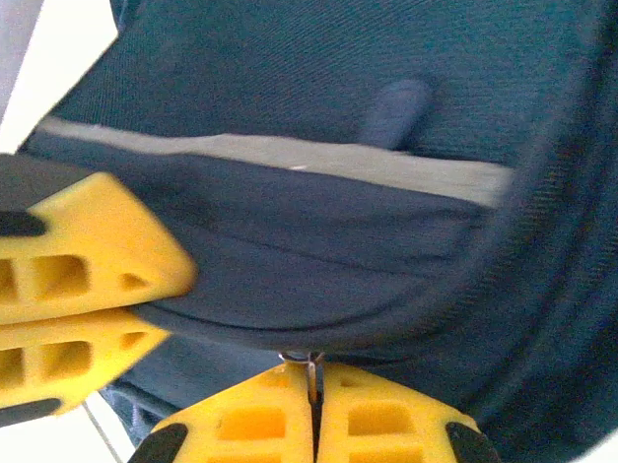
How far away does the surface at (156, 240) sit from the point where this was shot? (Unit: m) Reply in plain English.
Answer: About 0.100 m from the camera.
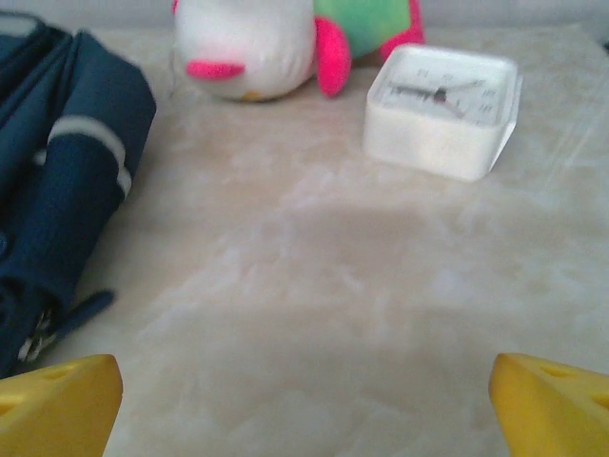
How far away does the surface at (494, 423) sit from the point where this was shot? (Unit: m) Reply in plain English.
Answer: About 0.144 m from the camera.
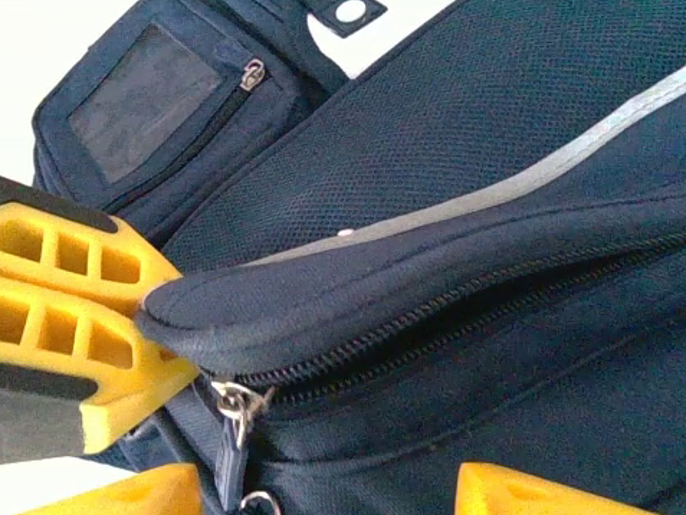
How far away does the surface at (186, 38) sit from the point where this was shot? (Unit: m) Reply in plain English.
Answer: About 0.288 m from the camera.
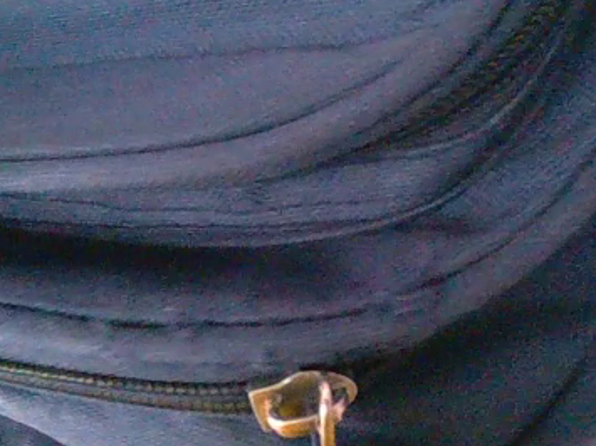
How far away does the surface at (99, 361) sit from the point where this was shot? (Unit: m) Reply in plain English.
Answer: About 0.097 m from the camera.
